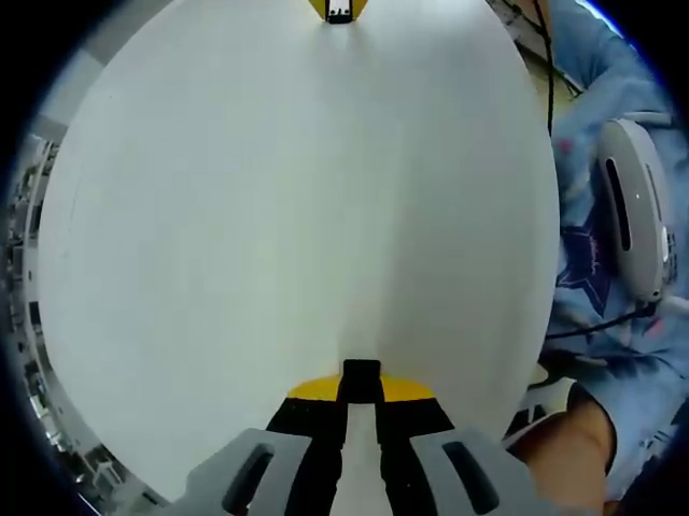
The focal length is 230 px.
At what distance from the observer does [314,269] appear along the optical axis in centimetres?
12.2

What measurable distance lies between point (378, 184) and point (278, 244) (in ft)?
0.215

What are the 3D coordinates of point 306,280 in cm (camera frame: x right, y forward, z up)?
(-2.6, 12.2, -0.5)

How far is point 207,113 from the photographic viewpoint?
118 millimetres

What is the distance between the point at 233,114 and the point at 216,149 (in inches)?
1.23

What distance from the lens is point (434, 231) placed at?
4.84 inches

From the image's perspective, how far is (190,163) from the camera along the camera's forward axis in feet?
0.391

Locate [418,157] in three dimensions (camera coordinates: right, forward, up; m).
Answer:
(0.039, 0.122, 0.068)

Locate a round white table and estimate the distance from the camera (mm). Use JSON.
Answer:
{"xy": [301, 215], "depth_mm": 121}

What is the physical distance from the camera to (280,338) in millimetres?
122

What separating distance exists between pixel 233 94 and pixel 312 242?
5.62 inches

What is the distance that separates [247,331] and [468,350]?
0.137 metres

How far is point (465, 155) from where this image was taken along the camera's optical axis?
4.82 inches

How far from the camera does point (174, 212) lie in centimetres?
11.9

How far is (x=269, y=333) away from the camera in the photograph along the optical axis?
0.401ft
